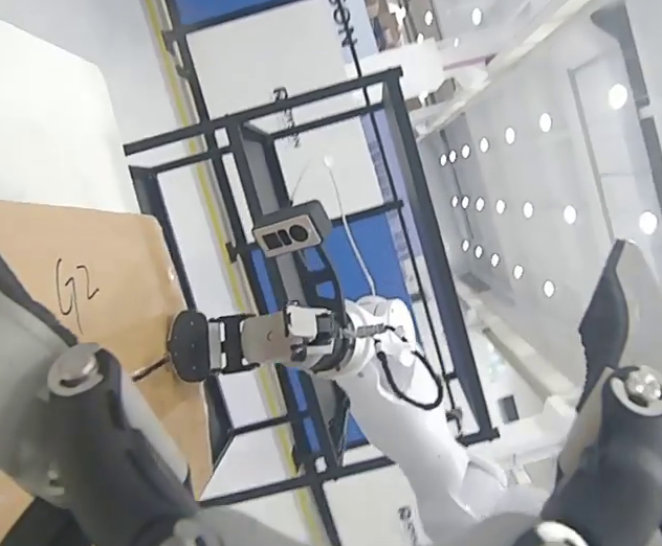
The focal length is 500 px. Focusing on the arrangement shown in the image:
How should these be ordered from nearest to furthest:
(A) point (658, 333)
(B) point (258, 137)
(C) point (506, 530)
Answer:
(C) point (506, 530), (A) point (658, 333), (B) point (258, 137)

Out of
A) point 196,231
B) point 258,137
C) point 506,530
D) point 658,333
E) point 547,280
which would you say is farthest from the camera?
point 547,280

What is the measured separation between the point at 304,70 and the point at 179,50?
0.787 metres

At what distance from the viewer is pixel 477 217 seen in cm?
645.6

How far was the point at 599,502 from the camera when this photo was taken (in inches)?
2.60

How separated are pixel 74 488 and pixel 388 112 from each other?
102.1cm

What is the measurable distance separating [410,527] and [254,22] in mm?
3445

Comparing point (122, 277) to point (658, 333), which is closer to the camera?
point (658, 333)

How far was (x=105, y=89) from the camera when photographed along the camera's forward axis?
78.3cm

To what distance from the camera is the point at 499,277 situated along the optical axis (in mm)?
6557

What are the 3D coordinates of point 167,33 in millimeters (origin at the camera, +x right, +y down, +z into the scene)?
(-1018, -1474, 3029)

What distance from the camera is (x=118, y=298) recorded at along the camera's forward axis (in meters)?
0.357

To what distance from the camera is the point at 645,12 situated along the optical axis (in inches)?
170.54

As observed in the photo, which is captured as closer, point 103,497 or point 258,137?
point 103,497

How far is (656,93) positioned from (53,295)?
5.663 m

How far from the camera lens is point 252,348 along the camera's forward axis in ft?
1.438

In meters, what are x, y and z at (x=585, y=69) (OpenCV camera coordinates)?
(2.681, -2.143, 4.911)

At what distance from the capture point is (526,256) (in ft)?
20.936

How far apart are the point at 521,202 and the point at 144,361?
637.0 centimetres

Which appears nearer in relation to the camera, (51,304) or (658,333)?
(658,333)

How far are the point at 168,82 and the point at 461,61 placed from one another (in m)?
3.589

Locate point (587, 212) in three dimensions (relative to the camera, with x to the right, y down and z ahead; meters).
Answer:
(2.862, -0.662, 5.361)

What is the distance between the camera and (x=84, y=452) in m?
0.077
